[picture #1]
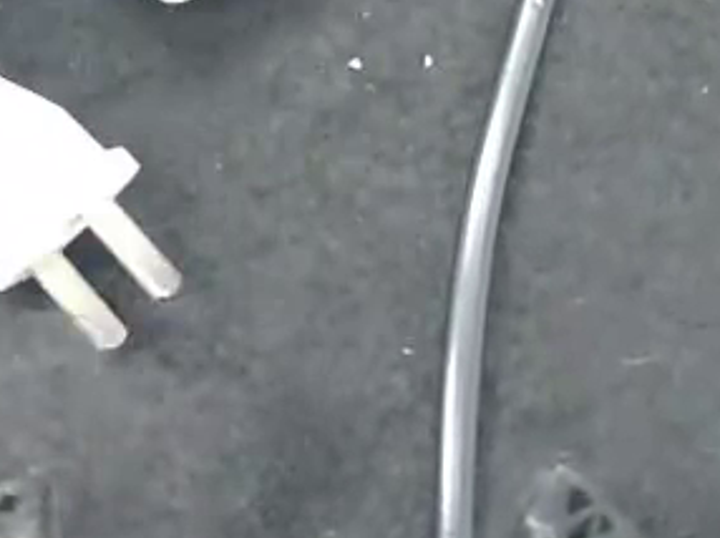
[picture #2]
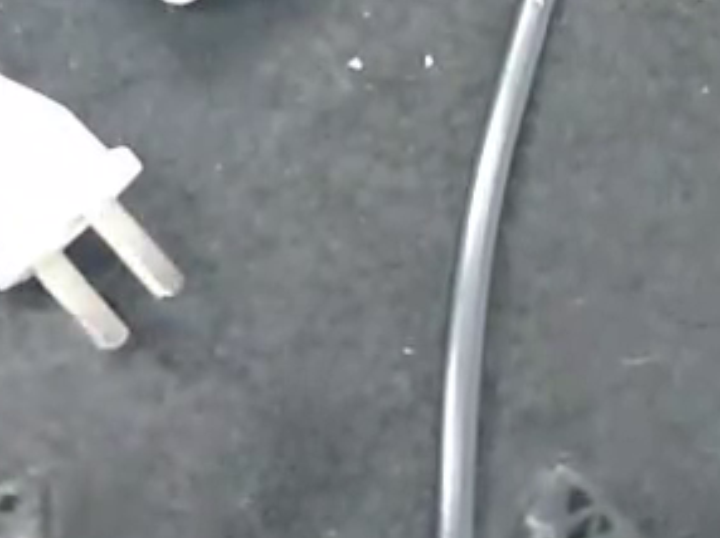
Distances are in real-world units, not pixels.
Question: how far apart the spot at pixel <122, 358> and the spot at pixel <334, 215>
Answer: about 1.4 inches

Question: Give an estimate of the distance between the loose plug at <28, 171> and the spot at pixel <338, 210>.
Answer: about 1.8 inches

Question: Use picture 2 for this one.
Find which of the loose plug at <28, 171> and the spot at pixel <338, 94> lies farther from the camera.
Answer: the spot at pixel <338, 94>

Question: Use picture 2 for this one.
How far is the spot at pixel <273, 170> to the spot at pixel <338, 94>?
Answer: about 0.6 inches

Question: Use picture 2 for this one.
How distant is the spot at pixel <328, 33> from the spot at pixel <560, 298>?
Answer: about 2.0 inches

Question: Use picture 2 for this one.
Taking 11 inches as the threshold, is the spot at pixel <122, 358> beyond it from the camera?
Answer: no

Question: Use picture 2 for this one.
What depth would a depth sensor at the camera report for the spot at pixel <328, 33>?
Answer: about 6.7 inches

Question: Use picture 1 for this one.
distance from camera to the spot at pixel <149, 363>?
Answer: about 6.1 inches

